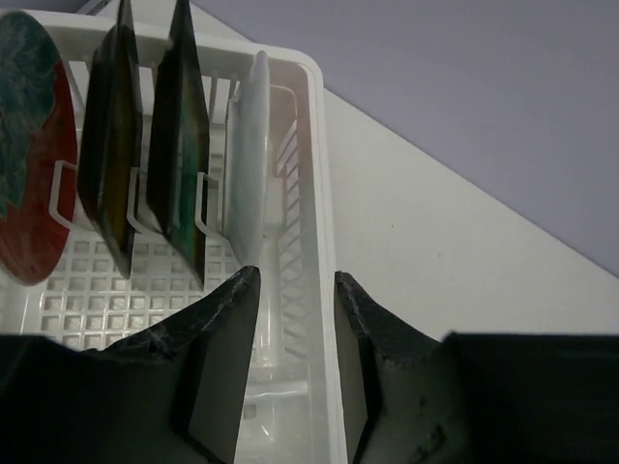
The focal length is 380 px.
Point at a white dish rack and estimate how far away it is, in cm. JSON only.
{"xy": [84, 306], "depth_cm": 38.3}
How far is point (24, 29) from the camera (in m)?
0.30
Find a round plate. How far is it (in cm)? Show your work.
Pixel: (37, 121)
Opposite edges: (38, 23), (38, 281)
Apparent size = 281 - 23 = 258 px
Physical size ~ 21.2 cm
Depth = focal length * physical size / apparent size = 380 * 21.2 / 258 = 31.2 cm
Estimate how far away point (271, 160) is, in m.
0.49
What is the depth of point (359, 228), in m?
0.52
